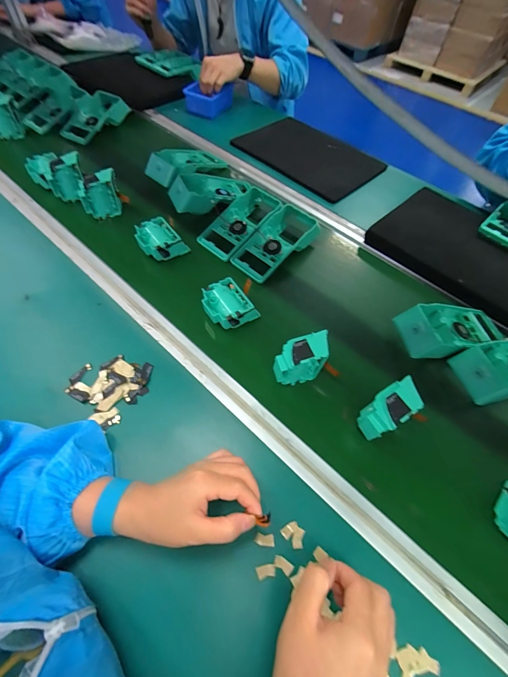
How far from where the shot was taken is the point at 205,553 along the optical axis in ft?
1.117

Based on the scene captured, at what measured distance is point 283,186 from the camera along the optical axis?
28.99 inches

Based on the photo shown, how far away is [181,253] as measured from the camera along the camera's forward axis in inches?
22.44

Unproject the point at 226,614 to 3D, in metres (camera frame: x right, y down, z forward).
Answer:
(-0.028, 0.287, 0.315)

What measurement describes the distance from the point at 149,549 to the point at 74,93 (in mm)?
1054

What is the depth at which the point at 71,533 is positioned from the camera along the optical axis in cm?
30.0

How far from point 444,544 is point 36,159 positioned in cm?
97.7

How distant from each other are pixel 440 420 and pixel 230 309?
355 millimetres

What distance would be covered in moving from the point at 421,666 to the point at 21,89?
143.9 centimetres

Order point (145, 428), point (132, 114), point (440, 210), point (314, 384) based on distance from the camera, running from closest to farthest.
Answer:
point (145, 428) < point (314, 384) < point (440, 210) < point (132, 114)

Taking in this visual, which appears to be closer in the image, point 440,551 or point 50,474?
point 50,474

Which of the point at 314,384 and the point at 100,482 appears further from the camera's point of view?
the point at 314,384

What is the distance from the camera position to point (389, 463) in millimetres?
405

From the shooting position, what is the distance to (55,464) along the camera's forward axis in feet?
1.000

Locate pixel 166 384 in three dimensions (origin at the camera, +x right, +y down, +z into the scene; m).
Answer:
(-0.127, 0.067, 0.440)

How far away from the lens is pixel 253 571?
33.1 cm

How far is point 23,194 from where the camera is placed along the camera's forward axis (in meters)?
0.627

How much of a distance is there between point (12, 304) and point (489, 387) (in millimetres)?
962

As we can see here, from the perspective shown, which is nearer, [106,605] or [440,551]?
[106,605]

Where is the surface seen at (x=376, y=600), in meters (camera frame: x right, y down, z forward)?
(0.105, 0.224, 0.259)

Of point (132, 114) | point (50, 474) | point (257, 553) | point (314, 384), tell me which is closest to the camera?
point (50, 474)

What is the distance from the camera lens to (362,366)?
1.605 ft

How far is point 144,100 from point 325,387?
1.071 m
